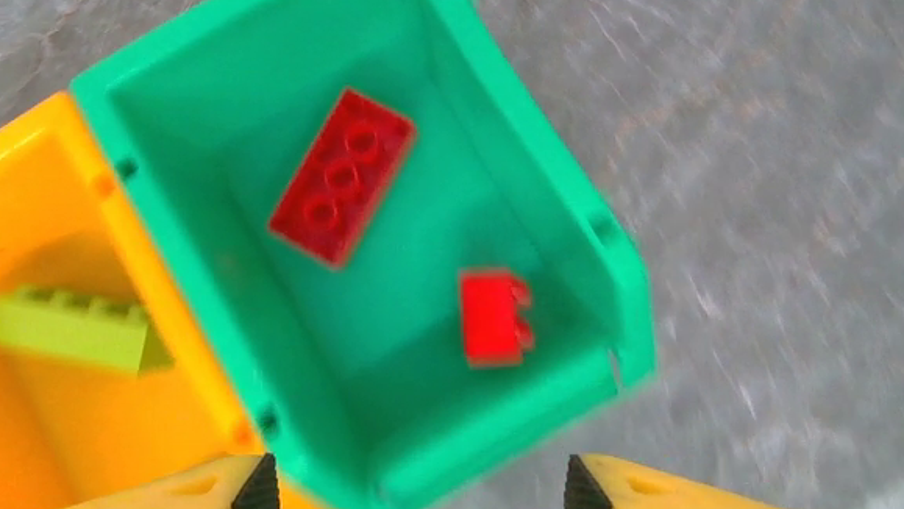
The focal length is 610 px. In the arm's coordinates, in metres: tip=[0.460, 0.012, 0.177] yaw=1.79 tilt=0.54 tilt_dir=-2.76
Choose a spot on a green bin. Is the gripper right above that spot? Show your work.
Green bin: at (430, 369)
Spot straight below the gripper: (457, 370)
Gap right in the picture ≈ -0.011 m
Gap up in the picture ≈ 0.000 m
Picture right, in the arm's axes = (cos(yaw), sin(yaw)) = (cos(1.79), sin(1.79)) = (-0.217, 0.976)
Picture up, in the arm's axes = (-sin(yaw), cos(yaw)) = (-0.976, -0.217)
Move = gap right · picture right + gap up · picture up = -0.011 · (-0.217, 0.976) + 0.000 · (-0.976, -0.217) = (0.002, -0.011) m
New position = tip + move = (0.460, 0.012) + (0.002, -0.011) = (0.462, 0.001) m
Distance to move = √(0.002² + (-0.011)²) = 0.011 m
Lined up (within 0.02 m)? 0.011 < 0.02, so yes
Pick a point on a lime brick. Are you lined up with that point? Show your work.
Lime brick: at (67, 325)
Spot straight below the gripper: (457, 370)
Gap right in the picture ≈ -0.147 m
Gap up in the picture ≈ 0.018 m
Picture right, in the arm's axes = (cos(yaw), sin(yaw)) = (cos(1.79), sin(1.79)) = (-0.217, 0.976)
Picture up, in the arm's axes = (-sin(yaw), cos(yaw)) = (-0.976, -0.217)
Move = gap right · picture right + gap up · picture up = -0.147 · (-0.217, 0.976) + 0.018 · (-0.976, -0.217) = (0.014, -0.147) m
New position = tip + move = (0.460, 0.012) + (0.014, -0.147) = (0.474, -0.135) m
Distance to move = √(0.014² + (-0.147)²) = 0.148 m
Lined up (within 0.02 m)? 0.148 ≥ 0.02, so no
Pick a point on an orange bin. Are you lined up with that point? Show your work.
Orange bin: at (8, 217)
Spot straight below the gripper: (457, 370)
Gap right in the picture ≈ -0.160 m
Gap up in the picture ≈ 0.057 m
Picture right, in the arm's axes = (cos(yaw), sin(yaw)) = (cos(1.79), sin(1.79)) = (-0.217, 0.976)
Picture up, in the arm's axes = (-sin(yaw), cos(yaw)) = (-0.976, -0.217)
Move = gap right · picture right + gap up · picture up = -0.160 · (-0.217, 0.976) + 0.057 · (-0.976, -0.217) = (-0.021, -0.169) m
New position = tip + move = (0.460, 0.012) + (-0.021, -0.169) = (0.439, -0.157) m
Distance to move = √((-0.021)² + (-0.169)²) = 0.170 m
Lined up (within 0.02 m)? 0.170 ≥ 0.02, so no
